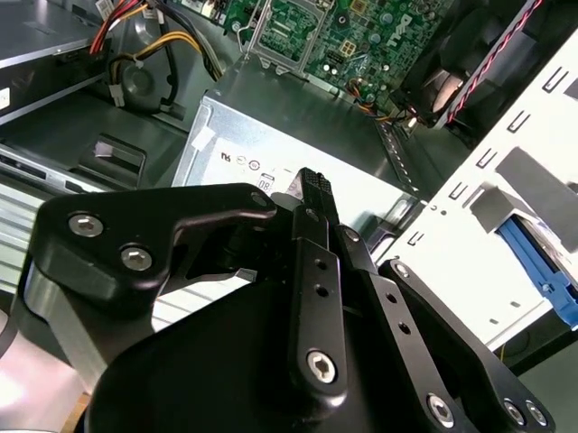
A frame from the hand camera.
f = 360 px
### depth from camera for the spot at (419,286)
11 cm

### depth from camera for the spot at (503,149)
18 cm

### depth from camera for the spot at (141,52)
26 cm

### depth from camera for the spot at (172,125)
35 cm

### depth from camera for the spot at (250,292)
8 cm

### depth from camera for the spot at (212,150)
21 cm

